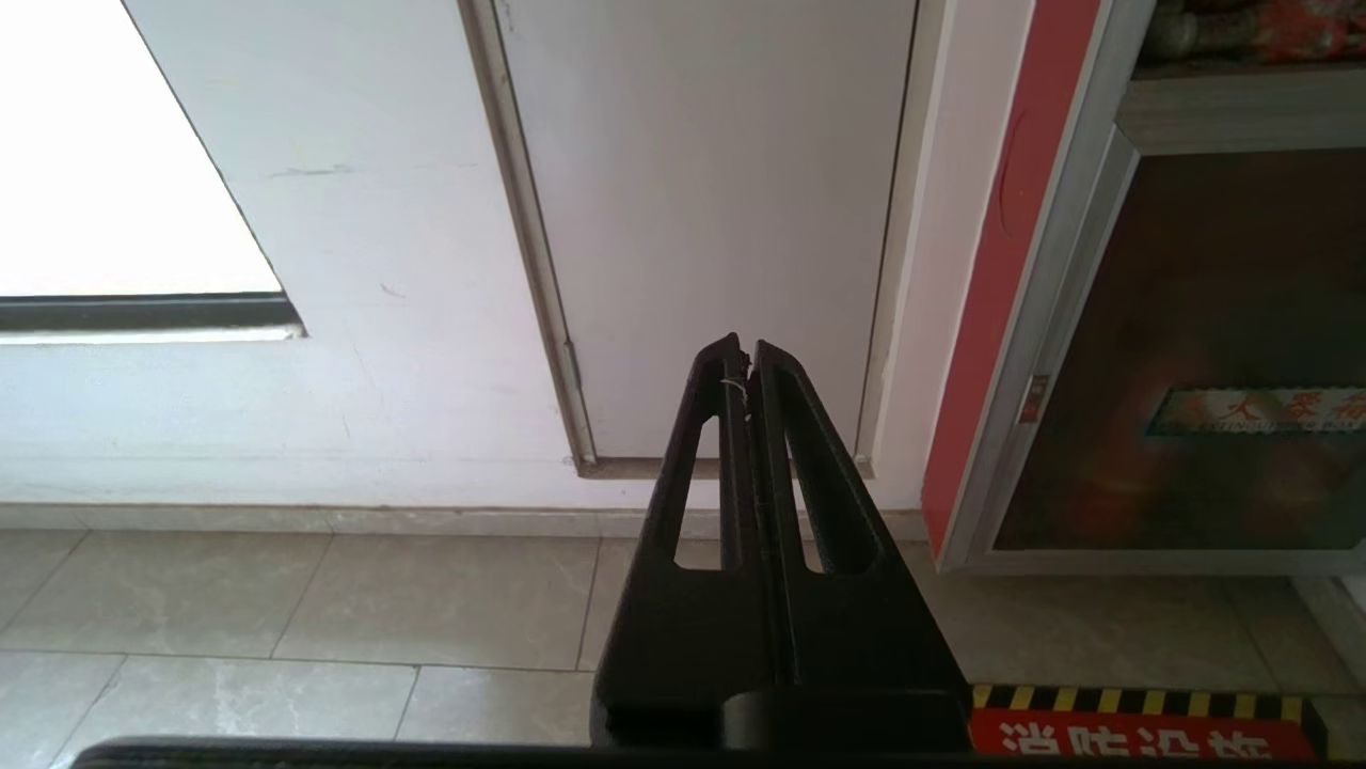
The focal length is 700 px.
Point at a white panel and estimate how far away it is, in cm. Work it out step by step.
Pixel: (703, 215)
Endpoints: (545, 228), (885, 228)
Apparent size = 885 − 545 = 340 px
Actual size ≈ 49.6 cm
Distance = focal length × actual size / apparent size = 700 × 49.6 / 340 = 102.1 cm
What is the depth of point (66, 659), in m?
1.345
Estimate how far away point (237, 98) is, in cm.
90.2
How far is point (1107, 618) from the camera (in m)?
1.225
